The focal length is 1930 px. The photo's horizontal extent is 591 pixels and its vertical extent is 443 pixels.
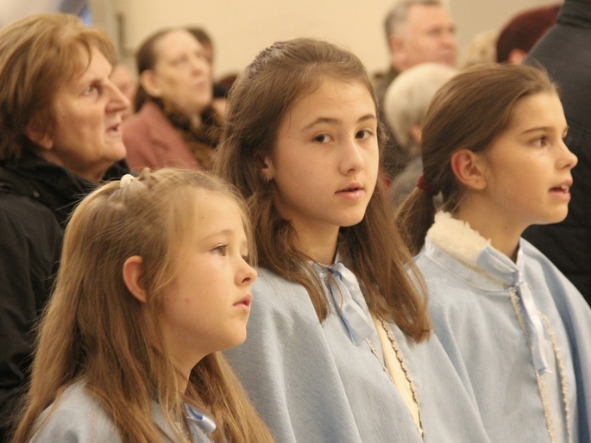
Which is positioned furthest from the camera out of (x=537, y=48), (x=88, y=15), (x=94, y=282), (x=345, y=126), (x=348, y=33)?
(x=348, y=33)

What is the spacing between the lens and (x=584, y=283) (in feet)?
18.0

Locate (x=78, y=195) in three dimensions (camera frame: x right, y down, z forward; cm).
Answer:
(-49, -6, 434)

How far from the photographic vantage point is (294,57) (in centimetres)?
418

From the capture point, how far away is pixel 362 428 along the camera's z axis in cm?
403

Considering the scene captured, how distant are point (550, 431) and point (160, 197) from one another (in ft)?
5.39

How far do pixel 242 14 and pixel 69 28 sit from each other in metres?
8.19

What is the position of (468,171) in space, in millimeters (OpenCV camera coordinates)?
(450, -132, 5037)

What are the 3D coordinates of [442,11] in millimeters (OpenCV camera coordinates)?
(782, -1120, 10297)

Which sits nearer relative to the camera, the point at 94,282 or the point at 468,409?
the point at 94,282

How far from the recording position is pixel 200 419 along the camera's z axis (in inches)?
137

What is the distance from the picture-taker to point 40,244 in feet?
14.4

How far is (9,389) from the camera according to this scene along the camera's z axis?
13.7ft

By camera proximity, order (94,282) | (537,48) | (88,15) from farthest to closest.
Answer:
(88,15), (537,48), (94,282)

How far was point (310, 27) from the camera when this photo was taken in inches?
510

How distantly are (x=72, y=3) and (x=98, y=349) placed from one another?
386cm

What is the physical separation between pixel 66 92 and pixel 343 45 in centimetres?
77

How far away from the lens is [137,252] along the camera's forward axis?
3.44 m

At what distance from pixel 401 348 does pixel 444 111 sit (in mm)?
923

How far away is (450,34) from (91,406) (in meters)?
7.29

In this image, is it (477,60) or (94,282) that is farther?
(477,60)

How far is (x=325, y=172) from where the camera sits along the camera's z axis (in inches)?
159
